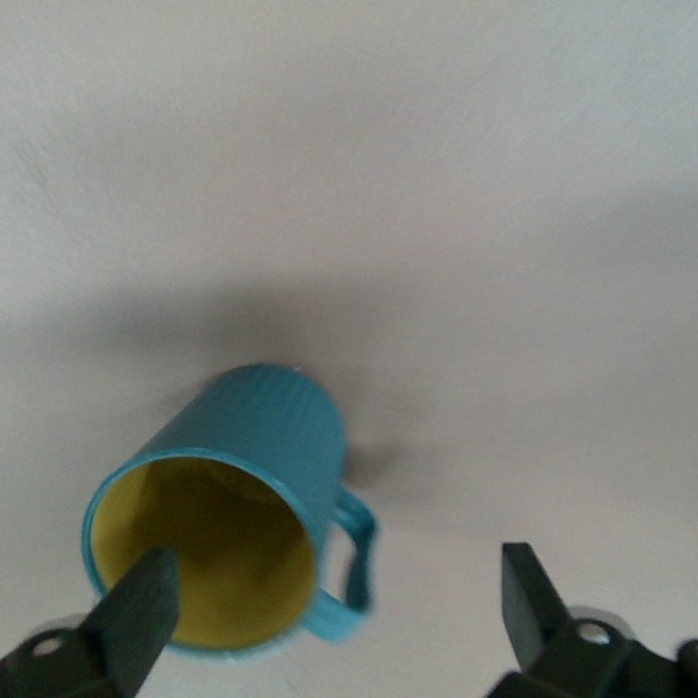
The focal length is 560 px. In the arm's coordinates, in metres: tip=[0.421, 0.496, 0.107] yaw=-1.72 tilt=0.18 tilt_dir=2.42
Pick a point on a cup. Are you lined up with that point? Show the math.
Cup: at (236, 487)
Spot straight below the gripper: (372, 422)
Error right in the picture ≈ -0.064 m
Error up in the picture ≈ -0.031 m
Picture right, in the arm's axes = (cos(yaw), sin(yaw)) = (cos(-1.72), sin(-1.72)) = (-0.149, -0.989)
Picture up, in the arm's axes = (-sin(yaw), cos(yaw)) = (0.989, -0.149)
Move = error right * picture right + error up * picture up = -0.064 * (-0.149, -0.989) + (-0.031) * (0.989, -0.149) = (-0.021, 0.068) m
Goal = tip + move = (0.421, 0.496) + (-0.021, 0.068) = (0.400, 0.564) m
Length of the move = sqrt((-0.021)^2 + 0.068^2) = 0.071 m
Lined up (within 0.02 m)? 0.071 >= 0.02, so no
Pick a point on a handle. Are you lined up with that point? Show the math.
Handle: at (333, 618)
Spot straight below the gripper: (372, 422)
Error right in the picture ≈ -0.010 m
Error up in the picture ≈ -0.055 m
Picture right, in the arm's axes = (cos(yaw), sin(yaw)) = (cos(-1.72), sin(-1.72)) = (-0.149, -0.989)
Picture up, in the arm's axes = (-sin(yaw), cos(yaw)) = (0.989, -0.149)
Move = error right * picture right + error up * picture up = -0.010 * (-0.149, -0.989) + (-0.055) * (0.989, -0.149) = (-0.053, 0.018) m
Goal = tip + move = (0.421, 0.496) + (-0.053, 0.018) = (0.368, 0.514) m
Length of the move = sqrt((-0.053)^2 + 0.018^2) = 0.056 m
Lined up (within 0.02 m)? 0.056 >= 0.02, so no
